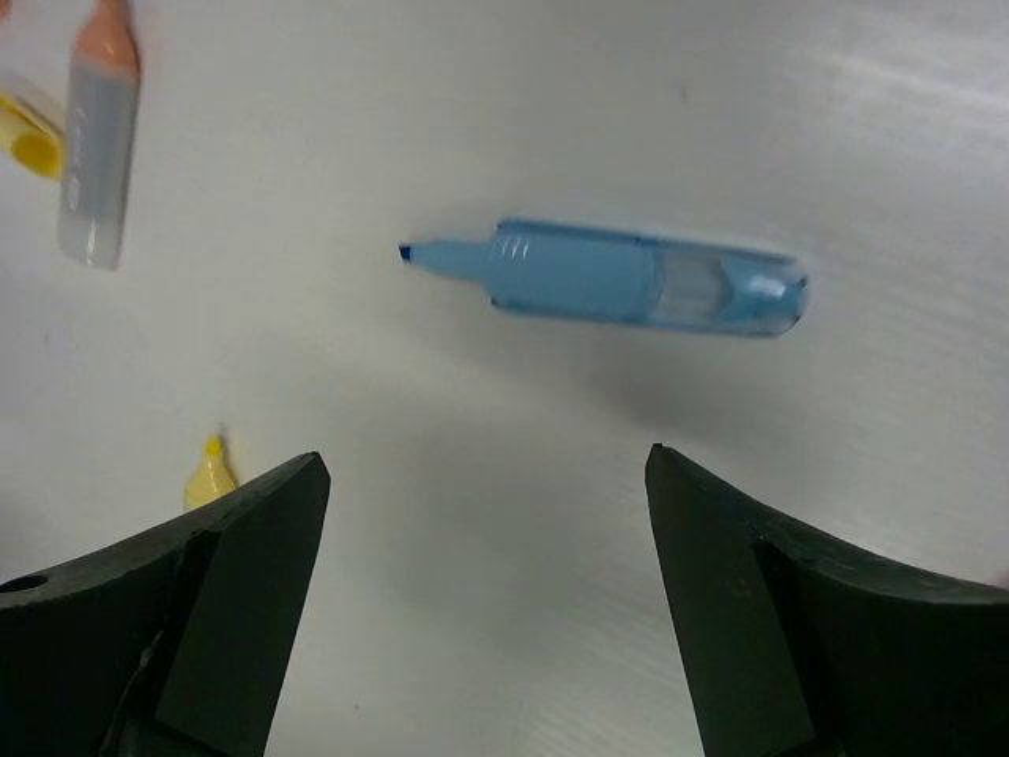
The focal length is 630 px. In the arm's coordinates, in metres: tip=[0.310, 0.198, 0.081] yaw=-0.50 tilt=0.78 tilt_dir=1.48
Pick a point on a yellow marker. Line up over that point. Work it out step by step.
Yellow marker: pixel (29, 137)
Spot straight below the gripper: (553, 416)
Offset right in the image ≈ -0.208 m
Offset up in the image ≈ 0.101 m
Image right, in the arm's axes = (cos(yaw), sin(yaw)) = (cos(-0.50), sin(-0.50)) = (0.878, -0.479)
Image up, in the arm's axes = (-sin(yaw), cos(yaw)) = (0.479, 0.878)
Move = offset right × image right + offset up × image up = -0.208 × (0.878, -0.479) + 0.101 × (0.479, 0.878) = (-0.134, 0.188) m
Target = tip + move = (0.310, 0.198) + (-0.134, 0.188) = (0.176, 0.386) m
Distance to move = √((-0.134)² + 0.188²) = 0.231 m
Lined up already (within 0.02 m)? 0.231 ≥ 0.02, so no
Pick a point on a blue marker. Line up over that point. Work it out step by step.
Blue marker: pixel (538, 268)
Spot straight below the gripper: (553, 416)
Offset right in the image ≈ 0.001 m
Offset up in the image ≈ 0.046 m
Image right, in the arm's axes = (cos(yaw), sin(yaw)) = (cos(-0.50), sin(-0.50)) = (0.878, -0.479)
Image up, in the arm's axes = (-sin(yaw), cos(yaw)) = (0.479, 0.878)
Move = offset right × image right + offset up × image up = 0.001 × (0.878, -0.479) + 0.046 × (0.479, 0.878) = (0.023, 0.040) m
Target = tip + move = (0.310, 0.198) + (0.023, 0.040) = (0.333, 0.238) m
Distance to move = √(0.023² + 0.040²) = 0.046 m
Lined up already (within 0.02 m)? 0.046 ≥ 0.02, so no
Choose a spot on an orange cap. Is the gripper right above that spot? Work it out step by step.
Orange cap: pixel (103, 40)
Spot straight below the gripper: (553, 416)
Offset right in the image ≈ -0.160 m
Offset up in the image ≈ 0.129 m
Image right, in the arm's axes = (cos(yaw), sin(yaw)) = (cos(-0.50), sin(-0.50)) = (0.878, -0.479)
Image up, in the arm's axes = (-sin(yaw), cos(yaw)) = (0.479, 0.878)
Move = offset right × image right + offset up × image up = -0.160 × (0.878, -0.479) + 0.129 × (0.479, 0.878) = (-0.079, 0.190) m
Target = tip + move = (0.310, 0.198) + (-0.079, 0.190) = (0.231, 0.388) m
Distance to move = √((-0.079)² + 0.190²) = 0.206 m
Lined up (within 0.02 m)? 0.206 ≥ 0.02, so no
